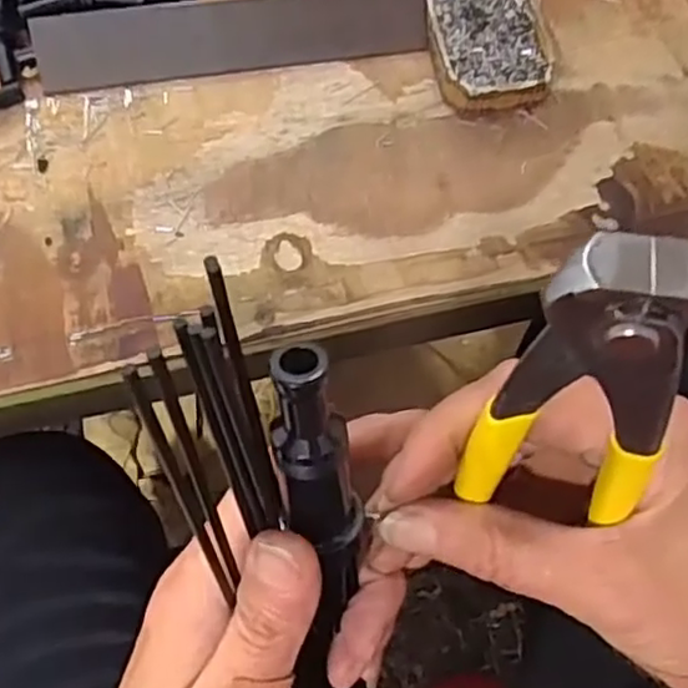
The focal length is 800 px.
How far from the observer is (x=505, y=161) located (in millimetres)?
433

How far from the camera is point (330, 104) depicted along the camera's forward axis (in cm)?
44.9

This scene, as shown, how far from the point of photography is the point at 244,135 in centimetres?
44.0

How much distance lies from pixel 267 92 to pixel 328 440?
31.3 centimetres

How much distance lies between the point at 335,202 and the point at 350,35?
0.103 meters

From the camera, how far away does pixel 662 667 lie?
0.702 ft

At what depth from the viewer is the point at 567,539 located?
8.31 inches

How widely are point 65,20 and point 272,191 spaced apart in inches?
5.86

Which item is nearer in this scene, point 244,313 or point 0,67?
point 244,313

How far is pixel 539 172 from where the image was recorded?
1.411ft

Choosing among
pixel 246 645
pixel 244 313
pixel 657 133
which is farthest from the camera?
pixel 657 133

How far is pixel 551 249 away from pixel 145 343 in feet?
0.686

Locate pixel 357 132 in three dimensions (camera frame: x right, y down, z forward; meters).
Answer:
(0.007, -0.116, 0.443)

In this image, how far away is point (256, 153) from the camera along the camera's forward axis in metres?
0.436

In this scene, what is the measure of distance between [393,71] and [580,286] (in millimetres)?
351

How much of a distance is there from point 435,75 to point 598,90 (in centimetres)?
9.1

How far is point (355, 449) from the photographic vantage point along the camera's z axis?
0.759 feet

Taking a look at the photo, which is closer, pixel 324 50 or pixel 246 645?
pixel 246 645

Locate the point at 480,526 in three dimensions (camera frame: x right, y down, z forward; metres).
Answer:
(0.037, 0.050, 0.215)

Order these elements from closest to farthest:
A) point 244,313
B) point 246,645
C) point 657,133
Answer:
point 246,645, point 244,313, point 657,133

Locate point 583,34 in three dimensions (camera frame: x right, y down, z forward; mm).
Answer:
(138, -178, 468)

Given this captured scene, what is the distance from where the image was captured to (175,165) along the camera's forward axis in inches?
17.01

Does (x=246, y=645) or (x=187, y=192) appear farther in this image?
(x=187, y=192)
